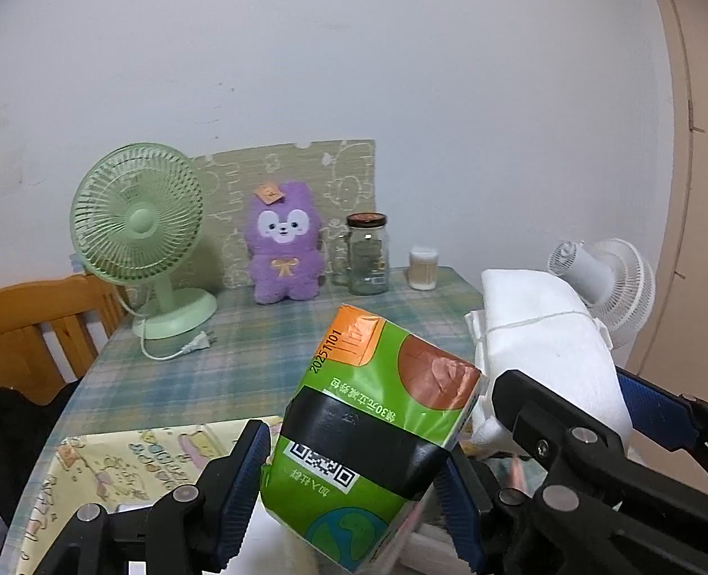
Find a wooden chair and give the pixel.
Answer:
(22, 333)

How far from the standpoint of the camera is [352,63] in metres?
0.575

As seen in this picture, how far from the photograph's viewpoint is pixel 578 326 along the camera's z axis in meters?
0.122

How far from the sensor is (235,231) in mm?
660

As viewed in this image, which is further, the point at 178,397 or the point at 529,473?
the point at 178,397

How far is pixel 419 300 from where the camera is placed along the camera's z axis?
0.610 metres

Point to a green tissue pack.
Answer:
(370,440)

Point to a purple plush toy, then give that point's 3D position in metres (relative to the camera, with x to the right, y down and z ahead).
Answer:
(286, 249), at (-0.117, -0.068, 0.593)

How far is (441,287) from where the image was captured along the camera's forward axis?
2.158ft

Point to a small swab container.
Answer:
(423,268)

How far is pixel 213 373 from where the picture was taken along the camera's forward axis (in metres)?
0.432

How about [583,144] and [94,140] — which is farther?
[583,144]

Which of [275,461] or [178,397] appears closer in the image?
[275,461]

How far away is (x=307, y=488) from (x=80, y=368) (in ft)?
2.895

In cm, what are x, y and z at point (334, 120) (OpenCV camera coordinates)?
(-3.5, -32.6, 61.6)

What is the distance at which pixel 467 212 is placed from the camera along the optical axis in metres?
0.739

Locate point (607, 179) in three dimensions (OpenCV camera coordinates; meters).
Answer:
(0.723, -0.341, 0.767)

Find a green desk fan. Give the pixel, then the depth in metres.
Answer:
(140, 237), 0.420 metres

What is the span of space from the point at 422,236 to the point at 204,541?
0.730 meters

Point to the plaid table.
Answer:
[252, 350]

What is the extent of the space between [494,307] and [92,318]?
2.697 ft

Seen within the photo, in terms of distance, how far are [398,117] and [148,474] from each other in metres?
0.695

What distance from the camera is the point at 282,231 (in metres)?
0.596
